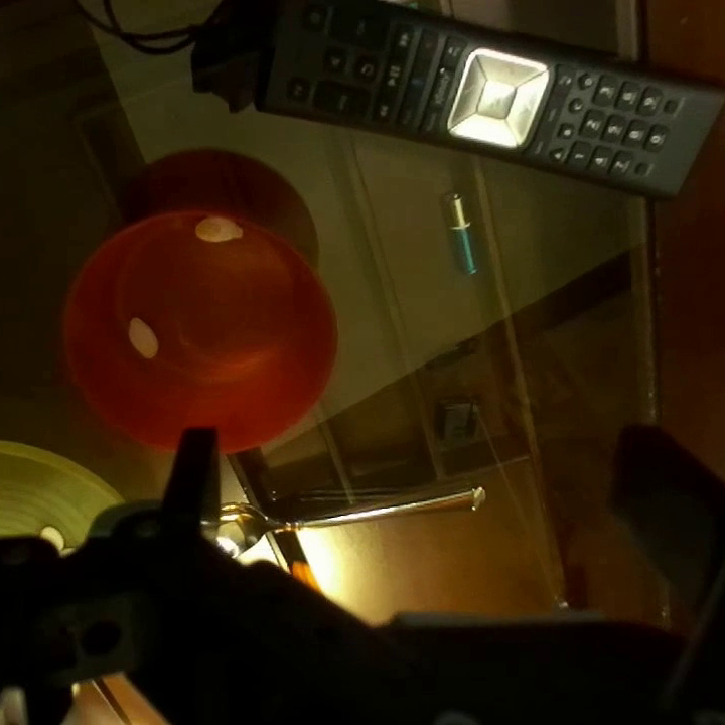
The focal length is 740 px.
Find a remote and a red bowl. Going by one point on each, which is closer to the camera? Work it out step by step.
Remote: at (378, 66), depth ~ 29.2 cm
Red bowl: at (230, 298), depth ~ 36.4 cm
Comparison: 29.2 < 36.4
Closer to the camera: remote
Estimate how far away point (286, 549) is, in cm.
54.4
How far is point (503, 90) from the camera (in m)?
0.30
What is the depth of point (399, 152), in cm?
39.8
